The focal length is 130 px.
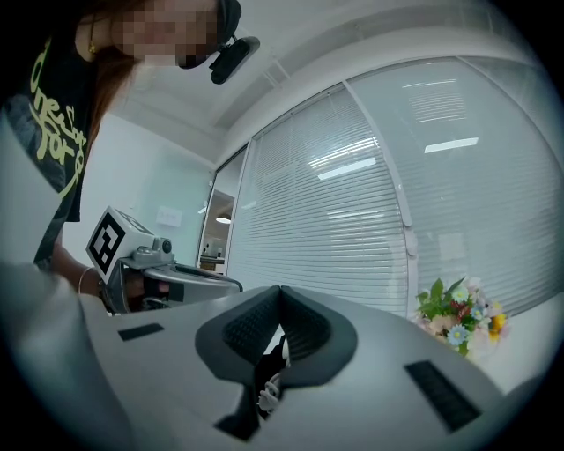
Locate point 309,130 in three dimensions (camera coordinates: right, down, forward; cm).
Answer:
(19.1, -65.2, 82.5)

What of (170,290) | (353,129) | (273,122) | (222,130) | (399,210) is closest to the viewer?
(170,290)

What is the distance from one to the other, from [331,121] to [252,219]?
2.839 ft

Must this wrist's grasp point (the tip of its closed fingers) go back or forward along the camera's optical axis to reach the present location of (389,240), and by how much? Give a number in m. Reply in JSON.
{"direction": "forward", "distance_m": 0.300}

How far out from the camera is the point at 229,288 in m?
0.129

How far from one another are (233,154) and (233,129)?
855 millimetres

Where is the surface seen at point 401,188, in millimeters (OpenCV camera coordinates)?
(442, -125, 390)

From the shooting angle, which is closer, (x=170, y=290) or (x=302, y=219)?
(x=170, y=290)

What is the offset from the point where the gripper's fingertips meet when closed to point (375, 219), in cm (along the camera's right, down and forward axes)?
(36.9, -6.4, 34.9)

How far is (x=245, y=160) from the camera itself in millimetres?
1248

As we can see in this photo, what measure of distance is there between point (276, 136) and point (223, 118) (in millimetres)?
1874

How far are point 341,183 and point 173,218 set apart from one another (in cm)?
183.3

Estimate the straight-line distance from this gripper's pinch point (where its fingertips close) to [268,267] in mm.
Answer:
653

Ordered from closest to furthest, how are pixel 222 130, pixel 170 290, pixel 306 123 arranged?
1. pixel 170 290
2. pixel 306 123
3. pixel 222 130

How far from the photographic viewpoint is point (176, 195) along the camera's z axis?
1444mm

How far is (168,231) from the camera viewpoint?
4.325ft

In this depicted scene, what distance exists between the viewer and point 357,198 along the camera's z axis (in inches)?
20.64

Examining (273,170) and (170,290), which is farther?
(273,170)

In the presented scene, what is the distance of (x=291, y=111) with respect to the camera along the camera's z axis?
1.022 metres

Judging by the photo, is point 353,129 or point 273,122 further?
point 273,122

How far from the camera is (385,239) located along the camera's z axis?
0.416 metres

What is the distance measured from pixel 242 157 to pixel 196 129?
4.280 ft

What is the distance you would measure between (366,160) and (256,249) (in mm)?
782

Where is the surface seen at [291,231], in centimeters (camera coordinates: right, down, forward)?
(4.4, 4.7, 70.1)

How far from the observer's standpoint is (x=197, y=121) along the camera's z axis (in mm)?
1806

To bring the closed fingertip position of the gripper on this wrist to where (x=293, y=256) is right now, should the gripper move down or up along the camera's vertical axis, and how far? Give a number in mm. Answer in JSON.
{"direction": "down", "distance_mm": 118}

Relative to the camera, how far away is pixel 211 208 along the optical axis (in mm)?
1801
